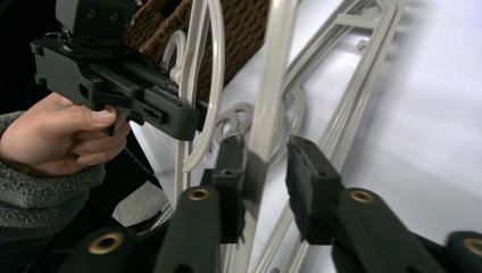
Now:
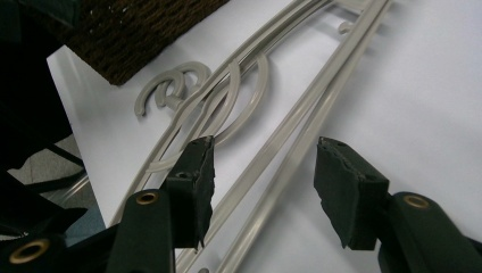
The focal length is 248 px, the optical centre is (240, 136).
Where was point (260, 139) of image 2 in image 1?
hidden
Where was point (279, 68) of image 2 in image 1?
[314, 92]
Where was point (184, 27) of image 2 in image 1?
[229, 74]
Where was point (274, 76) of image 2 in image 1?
[312, 99]
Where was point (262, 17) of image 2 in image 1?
[292, 51]
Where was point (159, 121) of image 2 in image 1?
hidden
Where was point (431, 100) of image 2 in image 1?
[462, 91]
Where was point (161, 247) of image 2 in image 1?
on the gripper
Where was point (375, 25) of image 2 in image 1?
[391, 38]
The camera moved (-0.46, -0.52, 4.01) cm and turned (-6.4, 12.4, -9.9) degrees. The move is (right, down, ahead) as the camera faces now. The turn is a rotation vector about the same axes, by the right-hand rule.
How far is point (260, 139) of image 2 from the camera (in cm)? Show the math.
Same point in image 1: hidden, so can't triangulate
Estimated depth ≈ 20.1 cm
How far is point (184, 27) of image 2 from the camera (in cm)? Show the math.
Same point in image 1: (229, 74)
Lens distortion: small
Without the rotation = (229, 74) rotated by (6.4, -12.4, 9.9) degrees = (187, 35)
Shift in y = 35 − 27 = 8 px, too small to triangulate
Estimated depth ≈ 30.7 cm
